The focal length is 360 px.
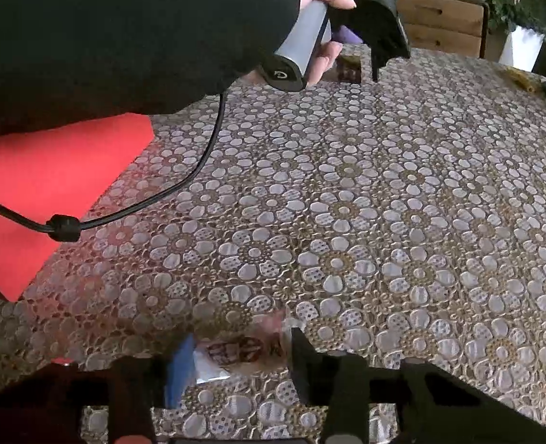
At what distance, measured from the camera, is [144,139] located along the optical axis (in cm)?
31.9

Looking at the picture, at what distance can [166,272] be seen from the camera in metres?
0.210

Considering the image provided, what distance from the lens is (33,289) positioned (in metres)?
0.207

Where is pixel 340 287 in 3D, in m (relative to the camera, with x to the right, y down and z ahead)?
(0.038, 0.035, 0.193)

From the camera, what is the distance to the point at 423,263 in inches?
7.87

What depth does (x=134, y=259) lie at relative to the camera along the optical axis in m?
0.220

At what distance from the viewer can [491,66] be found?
0.450 metres

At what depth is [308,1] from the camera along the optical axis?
203 millimetres

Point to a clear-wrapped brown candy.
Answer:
(238, 353)

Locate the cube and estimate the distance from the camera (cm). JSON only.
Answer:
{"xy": [349, 72], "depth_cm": 38.0}

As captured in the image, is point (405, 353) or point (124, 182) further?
point (124, 182)

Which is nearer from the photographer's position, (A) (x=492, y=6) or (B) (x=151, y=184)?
(B) (x=151, y=184)

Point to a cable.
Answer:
(65, 228)

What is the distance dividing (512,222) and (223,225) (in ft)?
0.678

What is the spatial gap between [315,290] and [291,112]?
210mm

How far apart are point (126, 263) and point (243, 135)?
0.528 ft

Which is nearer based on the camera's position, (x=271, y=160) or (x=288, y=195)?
(x=288, y=195)

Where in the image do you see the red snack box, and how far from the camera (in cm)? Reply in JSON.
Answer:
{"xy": [22, 202], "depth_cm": 19.9}

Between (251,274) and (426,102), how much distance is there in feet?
0.928

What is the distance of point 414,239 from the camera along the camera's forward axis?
0.704 feet

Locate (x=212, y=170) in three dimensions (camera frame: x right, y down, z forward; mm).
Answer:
(-48, -42, 284)
